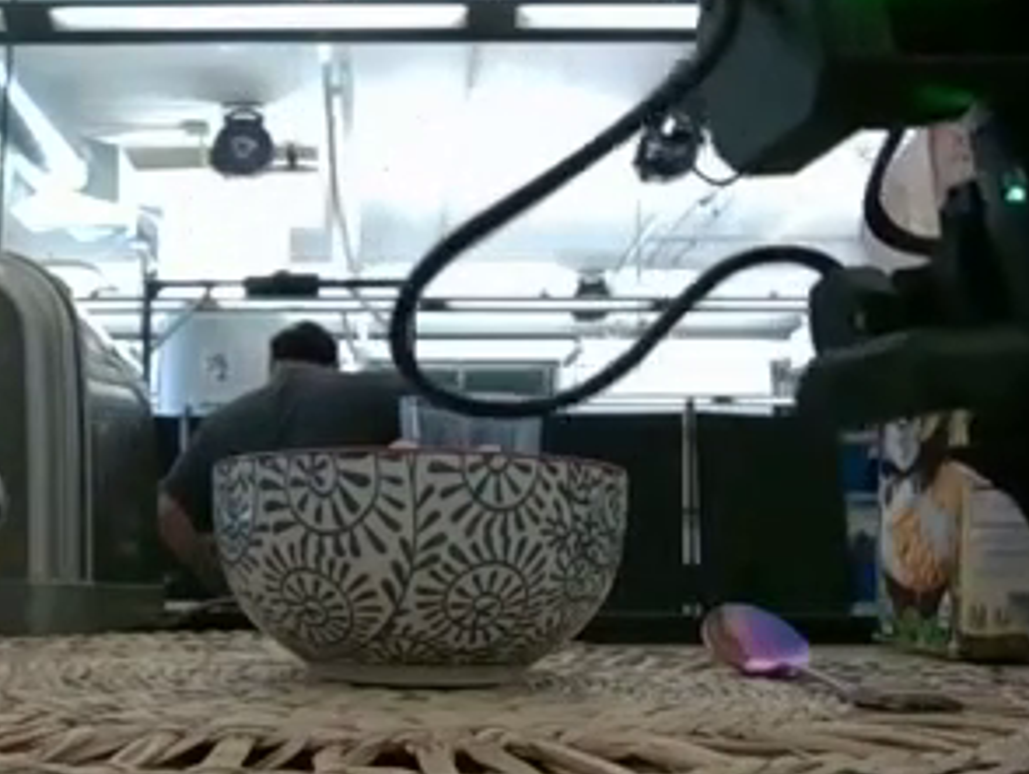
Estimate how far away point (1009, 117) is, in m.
0.310
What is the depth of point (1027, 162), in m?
0.307
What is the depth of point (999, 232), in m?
0.318
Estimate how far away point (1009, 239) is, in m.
0.314
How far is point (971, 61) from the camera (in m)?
0.292
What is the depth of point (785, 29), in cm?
28.4
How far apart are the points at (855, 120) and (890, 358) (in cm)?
7.4
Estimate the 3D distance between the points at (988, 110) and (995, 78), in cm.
0.8
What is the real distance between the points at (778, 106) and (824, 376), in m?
0.070
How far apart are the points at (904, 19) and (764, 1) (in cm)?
3.4
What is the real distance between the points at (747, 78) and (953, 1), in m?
0.050
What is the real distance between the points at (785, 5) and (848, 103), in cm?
3.2
